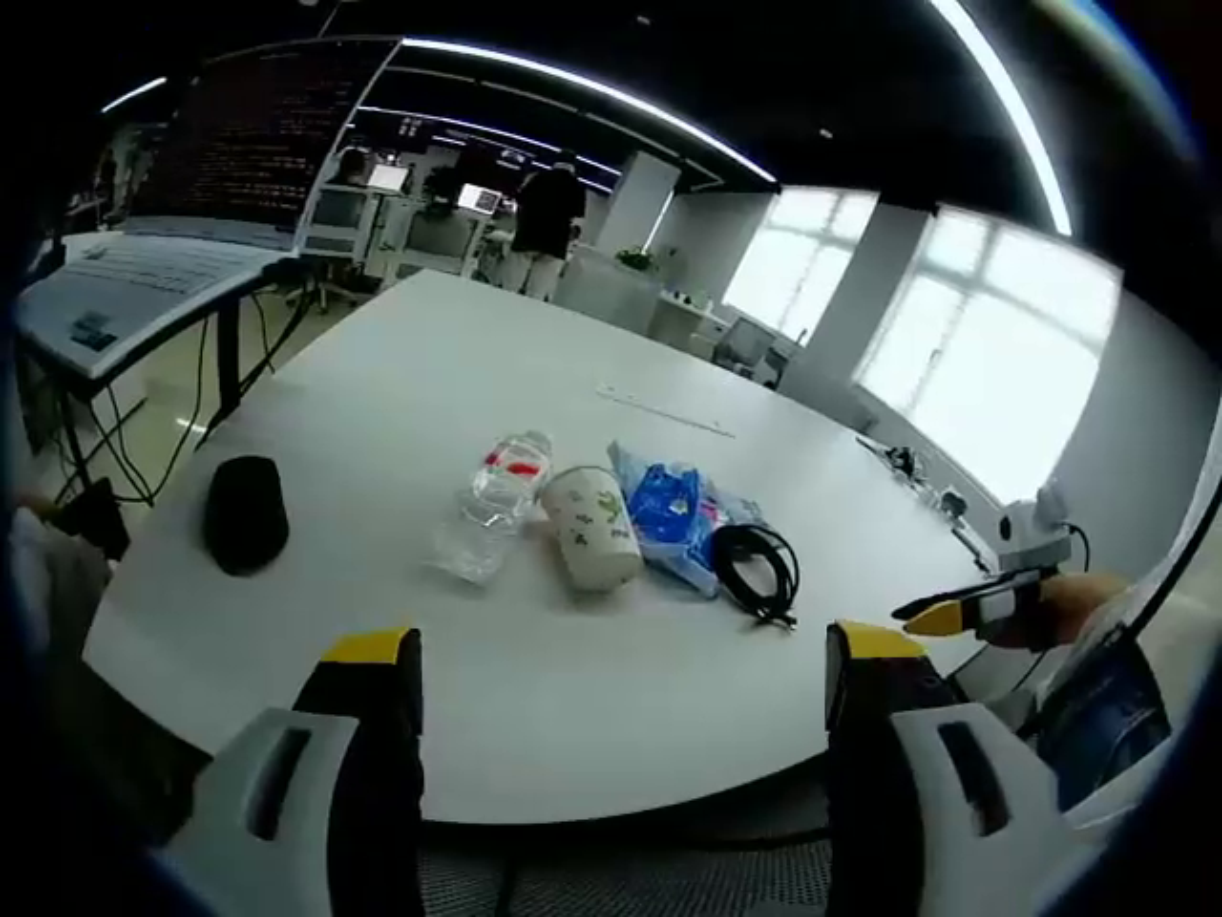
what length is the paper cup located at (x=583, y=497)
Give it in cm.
Roughly 9.7 cm.
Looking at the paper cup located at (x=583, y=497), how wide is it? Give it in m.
Roughly 0.052 m.
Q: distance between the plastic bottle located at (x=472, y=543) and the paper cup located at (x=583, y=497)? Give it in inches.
Roughly 3.5 in.
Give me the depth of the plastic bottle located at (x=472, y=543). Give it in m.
Roughly 0.262 m.
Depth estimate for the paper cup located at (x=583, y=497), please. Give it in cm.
Roughly 29.9 cm.
